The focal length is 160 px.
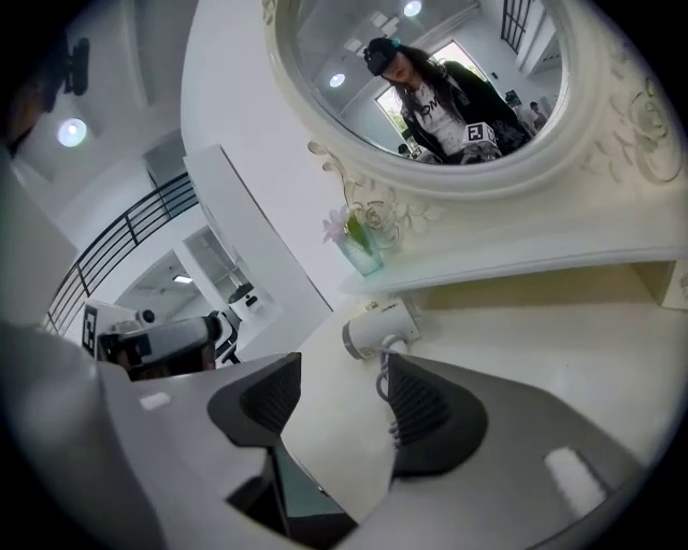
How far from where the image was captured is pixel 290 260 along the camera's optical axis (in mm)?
948

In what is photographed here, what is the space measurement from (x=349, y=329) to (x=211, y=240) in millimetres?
4065

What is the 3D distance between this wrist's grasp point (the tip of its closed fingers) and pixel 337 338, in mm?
285

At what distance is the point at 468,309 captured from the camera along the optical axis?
0.224 m

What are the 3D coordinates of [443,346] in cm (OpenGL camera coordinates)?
(14.5, -10.7, -20.3)

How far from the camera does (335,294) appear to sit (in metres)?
0.854

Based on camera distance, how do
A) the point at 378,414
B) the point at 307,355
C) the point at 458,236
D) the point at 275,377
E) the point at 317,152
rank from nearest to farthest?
the point at 275,377, the point at 378,414, the point at 458,236, the point at 317,152, the point at 307,355

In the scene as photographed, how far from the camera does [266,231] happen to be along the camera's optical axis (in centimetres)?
87.6

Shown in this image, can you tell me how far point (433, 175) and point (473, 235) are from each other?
11.8 cm

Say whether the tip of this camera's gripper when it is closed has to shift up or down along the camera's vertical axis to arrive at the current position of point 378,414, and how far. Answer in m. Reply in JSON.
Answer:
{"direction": "down", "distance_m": 0.128}

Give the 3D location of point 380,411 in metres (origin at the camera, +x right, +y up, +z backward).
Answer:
(0.046, -0.180, -0.170)

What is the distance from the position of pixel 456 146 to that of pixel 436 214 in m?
0.116

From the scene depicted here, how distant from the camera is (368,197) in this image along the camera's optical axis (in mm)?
320

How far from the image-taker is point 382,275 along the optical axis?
0.309 meters

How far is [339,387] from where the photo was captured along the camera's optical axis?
9.57 inches

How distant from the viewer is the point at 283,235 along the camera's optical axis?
0.852 m

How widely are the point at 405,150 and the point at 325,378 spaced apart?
440 mm

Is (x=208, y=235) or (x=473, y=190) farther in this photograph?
(x=208, y=235)

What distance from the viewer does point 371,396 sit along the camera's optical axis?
0.645 ft

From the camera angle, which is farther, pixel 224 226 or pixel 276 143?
pixel 224 226

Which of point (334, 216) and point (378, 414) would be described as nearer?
point (378, 414)

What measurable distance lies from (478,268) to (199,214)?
11.497 feet

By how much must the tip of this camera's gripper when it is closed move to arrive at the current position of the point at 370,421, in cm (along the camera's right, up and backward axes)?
(4.0, -13.8, -5.7)

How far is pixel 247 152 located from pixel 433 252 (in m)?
0.805

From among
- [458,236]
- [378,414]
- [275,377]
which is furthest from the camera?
[458,236]

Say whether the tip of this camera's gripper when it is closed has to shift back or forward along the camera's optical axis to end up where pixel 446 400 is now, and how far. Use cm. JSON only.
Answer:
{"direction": "back", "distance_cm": 6.4}

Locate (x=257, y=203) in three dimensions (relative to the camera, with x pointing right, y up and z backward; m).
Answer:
(-0.503, 0.406, -0.833)
